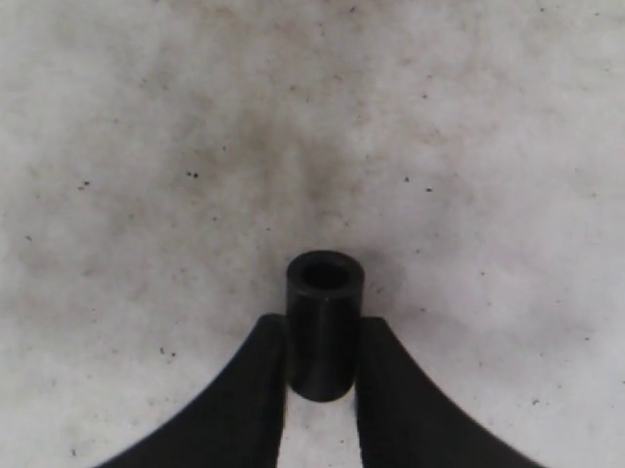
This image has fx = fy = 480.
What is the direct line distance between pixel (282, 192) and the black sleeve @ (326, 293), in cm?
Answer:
Approximately 3.0 cm
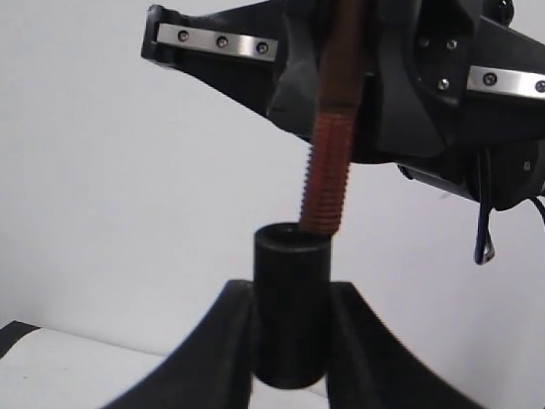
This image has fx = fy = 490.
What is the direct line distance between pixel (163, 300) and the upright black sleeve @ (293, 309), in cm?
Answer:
Approximately 63.3 cm
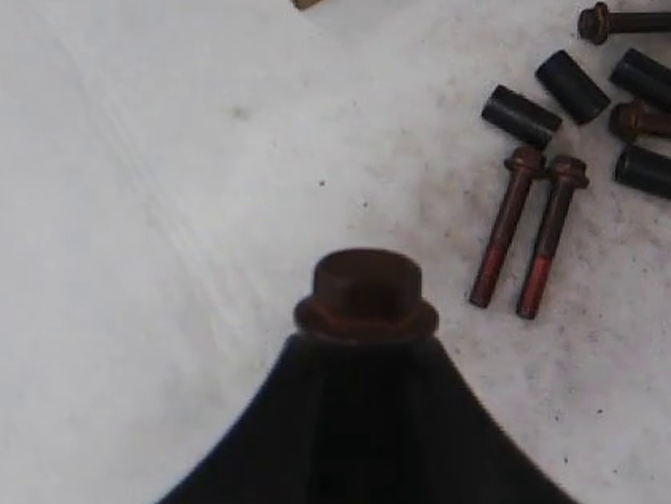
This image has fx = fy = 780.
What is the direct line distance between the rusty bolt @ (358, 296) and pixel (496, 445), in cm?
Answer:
Approximately 3.0 cm
